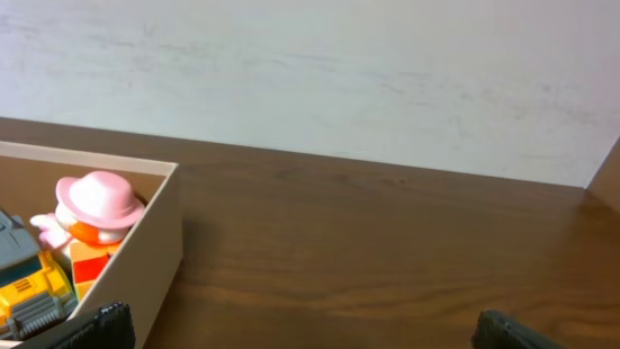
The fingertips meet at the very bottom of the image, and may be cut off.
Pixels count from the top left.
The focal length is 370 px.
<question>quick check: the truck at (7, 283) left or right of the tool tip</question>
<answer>left</answer>
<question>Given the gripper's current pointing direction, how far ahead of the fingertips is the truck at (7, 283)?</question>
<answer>0.119 m</answer>
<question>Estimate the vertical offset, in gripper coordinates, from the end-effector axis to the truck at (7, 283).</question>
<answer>down: 0.075 m</answer>
